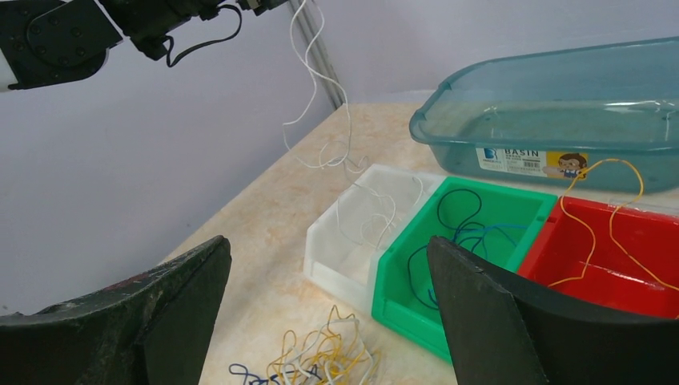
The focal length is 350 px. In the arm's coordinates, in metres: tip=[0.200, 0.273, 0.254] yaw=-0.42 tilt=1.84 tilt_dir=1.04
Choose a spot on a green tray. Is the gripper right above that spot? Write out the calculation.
Green tray: at (515, 206)
Where the gripper would land: below the image
Offset right in the image ≈ 0.135 m
Offset up in the image ≈ 0.176 m
Image right, in the arm's axes = (cos(yaw), sin(yaw)) = (cos(-0.42), sin(-0.42)) = (0.913, -0.408)
Image up, in the arm's axes = (-sin(yaw), cos(yaw)) = (0.408, 0.913)
Move = offset right × image right + offset up × image up = 0.135 × (0.913, -0.408) + 0.176 × (0.408, 0.913) = (0.195, 0.106) m
Goal = tip + move = (0.200, 0.273) + (0.195, 0.106) = (0.395, 0.379) m
Distance to move = √(0.195² + 0.106²) = 0.222 m
Lined up (within 0.02 m)? 0.222 ≥ 0.02, so no
